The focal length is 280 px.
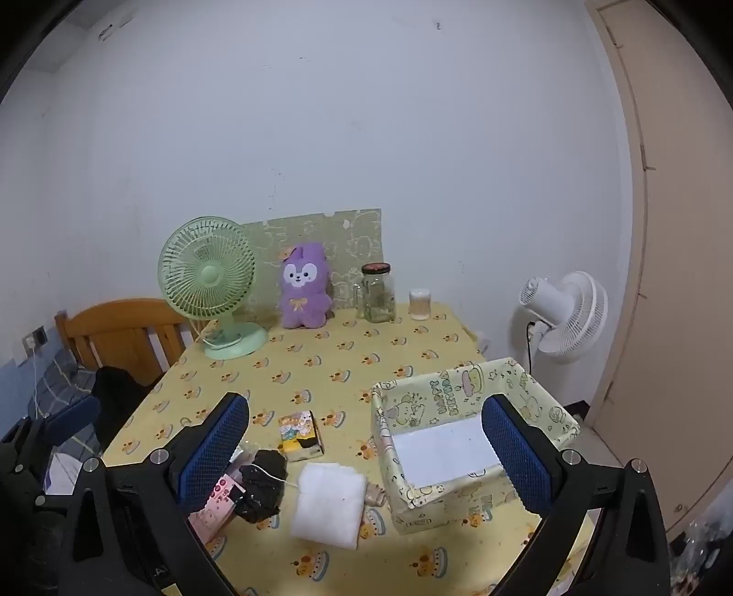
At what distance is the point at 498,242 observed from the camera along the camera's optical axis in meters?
0.772

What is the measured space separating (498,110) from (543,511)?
36.98 inches

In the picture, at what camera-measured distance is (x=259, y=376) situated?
1.740 ft

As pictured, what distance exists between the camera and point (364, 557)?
0.205 metres

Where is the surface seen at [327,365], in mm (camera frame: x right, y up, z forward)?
(-73, -98, 555)

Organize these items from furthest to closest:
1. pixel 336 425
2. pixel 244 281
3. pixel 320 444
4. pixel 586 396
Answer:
pixel 586 396 > pixel 244 281 > pixel 336 425 > pixel 320 444

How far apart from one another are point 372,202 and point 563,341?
656mm

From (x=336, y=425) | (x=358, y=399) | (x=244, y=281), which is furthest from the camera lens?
(x=244, y=281)

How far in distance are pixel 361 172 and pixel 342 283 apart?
1.047 feet

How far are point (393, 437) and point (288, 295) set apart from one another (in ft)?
1.555

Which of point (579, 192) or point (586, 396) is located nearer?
point (579, 192)

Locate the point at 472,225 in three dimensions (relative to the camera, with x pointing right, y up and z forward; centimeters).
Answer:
(31.5, 26.3, 75.2)

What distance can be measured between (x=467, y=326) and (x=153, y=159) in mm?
1162

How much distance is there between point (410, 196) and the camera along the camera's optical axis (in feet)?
2.350

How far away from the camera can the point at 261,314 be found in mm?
814

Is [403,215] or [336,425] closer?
[336,425]

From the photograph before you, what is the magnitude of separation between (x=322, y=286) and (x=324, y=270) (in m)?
0.042

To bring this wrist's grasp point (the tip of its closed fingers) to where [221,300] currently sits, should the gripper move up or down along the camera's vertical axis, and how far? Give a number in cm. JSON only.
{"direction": "up", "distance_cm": 6.9}

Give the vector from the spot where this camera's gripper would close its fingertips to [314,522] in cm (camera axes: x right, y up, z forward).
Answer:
(-5.2, -17.0, 9.5)

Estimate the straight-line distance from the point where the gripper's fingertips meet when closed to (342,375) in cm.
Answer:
40.1

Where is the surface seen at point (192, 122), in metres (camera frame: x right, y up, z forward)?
(-0.511, 0.575, 0.573)

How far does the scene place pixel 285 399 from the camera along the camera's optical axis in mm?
460

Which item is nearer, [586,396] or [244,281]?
[244,281]

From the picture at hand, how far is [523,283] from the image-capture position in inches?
32.54

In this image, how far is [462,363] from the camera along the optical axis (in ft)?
1.703

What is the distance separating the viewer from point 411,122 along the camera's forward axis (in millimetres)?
632

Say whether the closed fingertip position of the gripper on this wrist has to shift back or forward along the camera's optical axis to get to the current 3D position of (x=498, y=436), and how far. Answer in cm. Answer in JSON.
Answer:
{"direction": "back", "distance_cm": 3.7}
